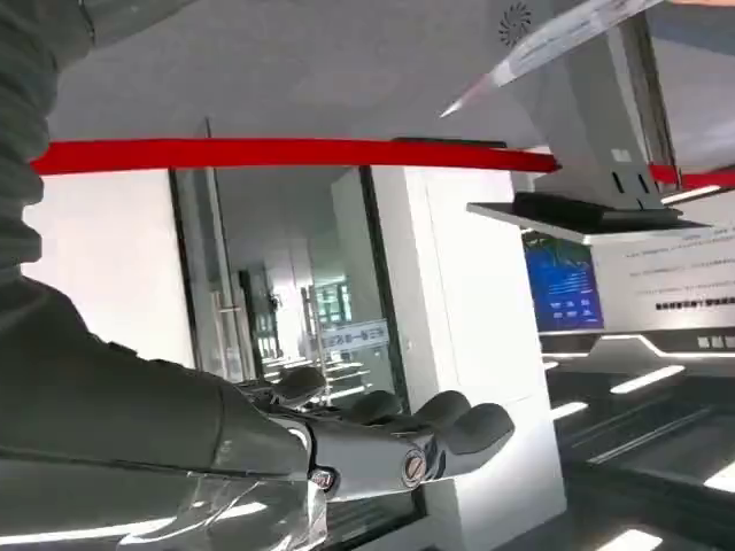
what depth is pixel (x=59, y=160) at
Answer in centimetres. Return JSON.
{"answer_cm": 73.2}

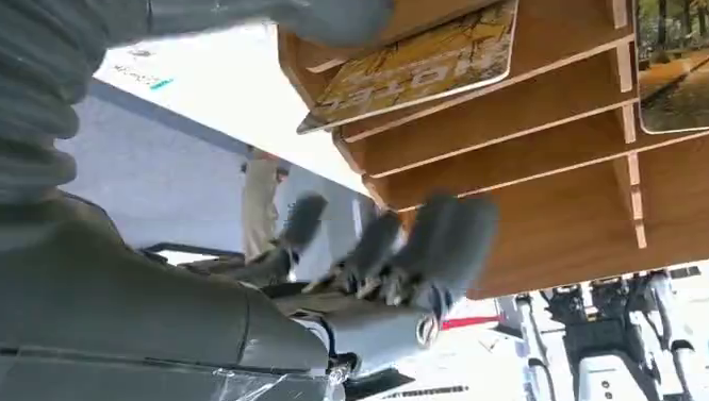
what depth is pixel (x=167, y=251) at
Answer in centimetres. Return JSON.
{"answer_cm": 342.6}

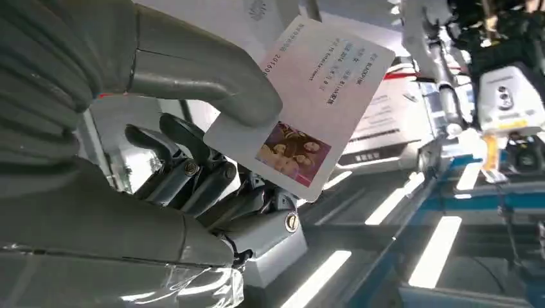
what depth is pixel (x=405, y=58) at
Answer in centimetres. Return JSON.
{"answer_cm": 669.3}

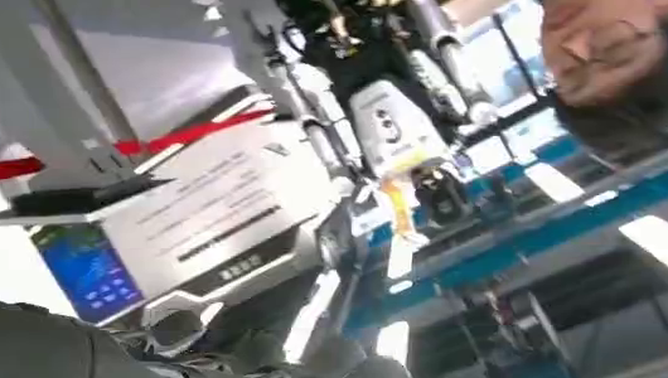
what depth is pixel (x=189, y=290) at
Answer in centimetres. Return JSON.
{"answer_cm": 810.9}

